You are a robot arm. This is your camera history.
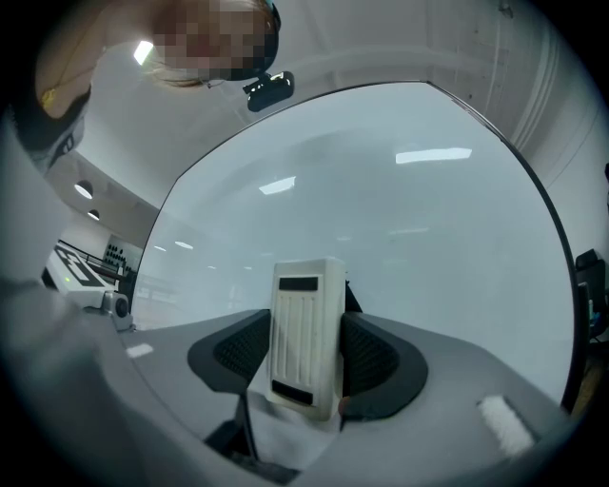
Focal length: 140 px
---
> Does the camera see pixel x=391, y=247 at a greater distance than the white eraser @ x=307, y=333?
yes
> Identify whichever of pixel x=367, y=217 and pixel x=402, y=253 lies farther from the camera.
pixel x=367, y=217
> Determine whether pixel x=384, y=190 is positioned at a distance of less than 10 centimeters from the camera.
no
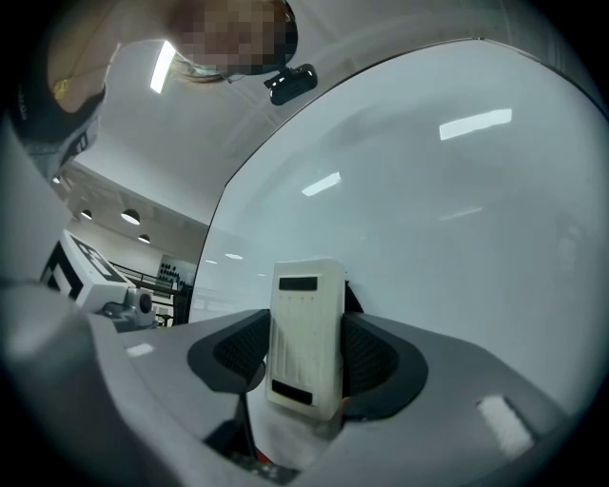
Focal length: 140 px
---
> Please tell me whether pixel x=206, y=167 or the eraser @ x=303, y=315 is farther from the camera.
pixel x=206, y=167
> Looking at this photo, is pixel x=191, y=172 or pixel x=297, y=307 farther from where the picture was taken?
pixel x=191, y=172
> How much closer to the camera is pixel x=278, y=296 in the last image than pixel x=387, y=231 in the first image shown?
5.1 centimeters
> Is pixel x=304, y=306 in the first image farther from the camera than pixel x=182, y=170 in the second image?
no
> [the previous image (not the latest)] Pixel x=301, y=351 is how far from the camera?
approximately 8.0 centimeters
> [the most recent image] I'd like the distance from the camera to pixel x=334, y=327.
approximately 7.8 centimeters
